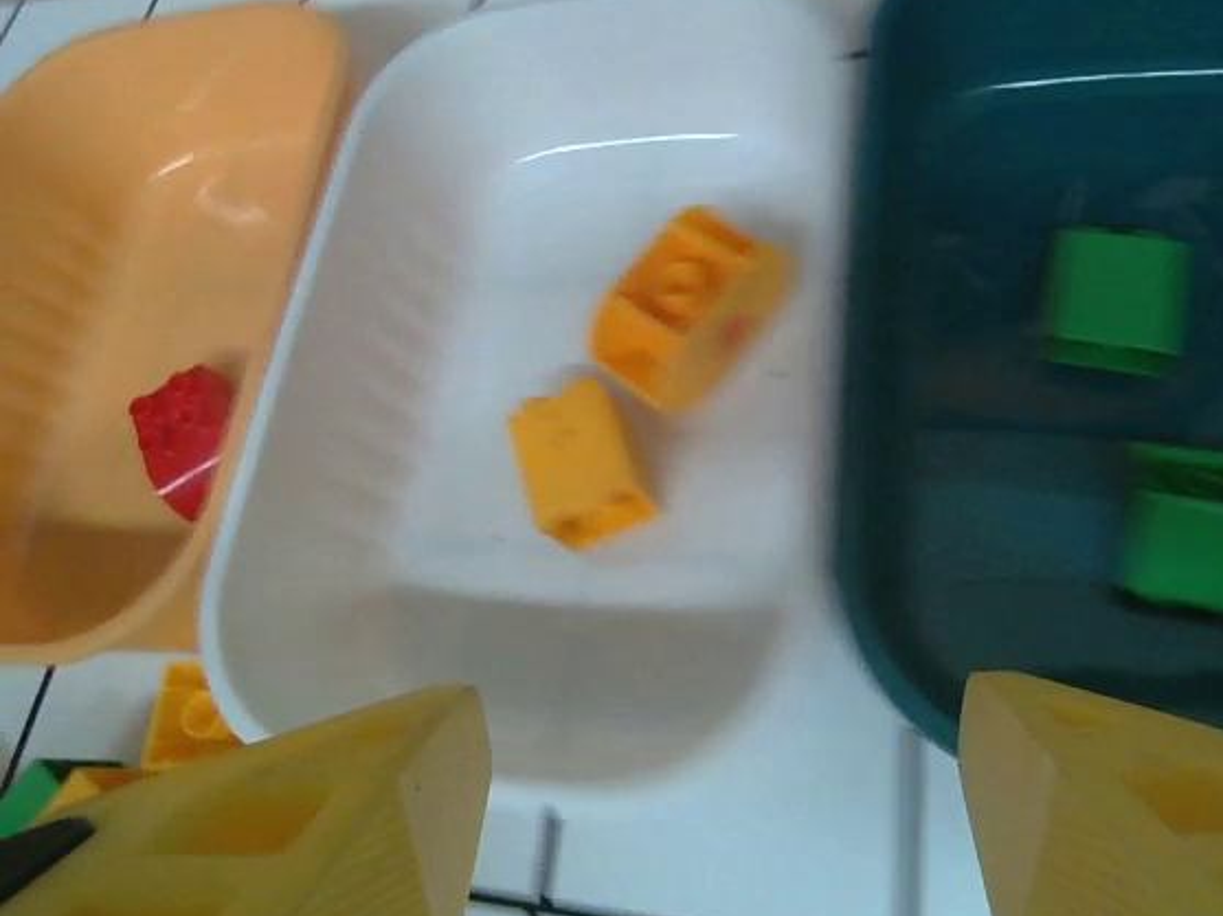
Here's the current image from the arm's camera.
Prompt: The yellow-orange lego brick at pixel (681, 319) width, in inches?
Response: About 2.3 in, judging by the image.

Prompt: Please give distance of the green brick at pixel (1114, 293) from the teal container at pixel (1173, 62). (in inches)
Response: Looks like 3.8 in.

